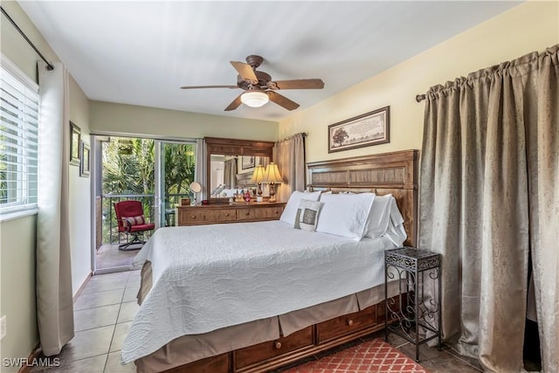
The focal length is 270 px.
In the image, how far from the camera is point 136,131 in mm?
4109

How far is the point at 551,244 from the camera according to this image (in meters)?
1.58

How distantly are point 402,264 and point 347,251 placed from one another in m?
0.43

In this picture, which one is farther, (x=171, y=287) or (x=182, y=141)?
(x=182, y=141)

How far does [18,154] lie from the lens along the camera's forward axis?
1827 millimetres

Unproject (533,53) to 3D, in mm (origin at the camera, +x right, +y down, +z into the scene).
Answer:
(1593, -833, 1703)

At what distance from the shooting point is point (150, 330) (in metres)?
1.46

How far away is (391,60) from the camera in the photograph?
267cm

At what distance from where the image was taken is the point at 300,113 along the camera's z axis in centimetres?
450

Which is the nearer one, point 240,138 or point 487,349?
point 487,349

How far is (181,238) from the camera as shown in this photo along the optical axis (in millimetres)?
2455

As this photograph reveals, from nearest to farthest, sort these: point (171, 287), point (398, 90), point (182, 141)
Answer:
point (171, 287), point (398, 90), point (182, 141)

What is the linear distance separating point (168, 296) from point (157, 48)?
2.08 metres

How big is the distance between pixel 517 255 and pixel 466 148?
799mm

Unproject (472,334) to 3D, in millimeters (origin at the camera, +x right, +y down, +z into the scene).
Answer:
(1415, 1079, 1984)

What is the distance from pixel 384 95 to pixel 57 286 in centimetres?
339

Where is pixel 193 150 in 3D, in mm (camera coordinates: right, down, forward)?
(-1456, -606, 4594)

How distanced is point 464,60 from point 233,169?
368cm

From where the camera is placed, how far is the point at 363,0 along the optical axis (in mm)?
1803

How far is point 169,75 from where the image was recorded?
118 inches

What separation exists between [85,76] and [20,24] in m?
1.27

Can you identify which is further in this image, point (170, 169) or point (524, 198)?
point (170, 169)

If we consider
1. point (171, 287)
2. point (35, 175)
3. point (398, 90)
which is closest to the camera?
point (171, 287)
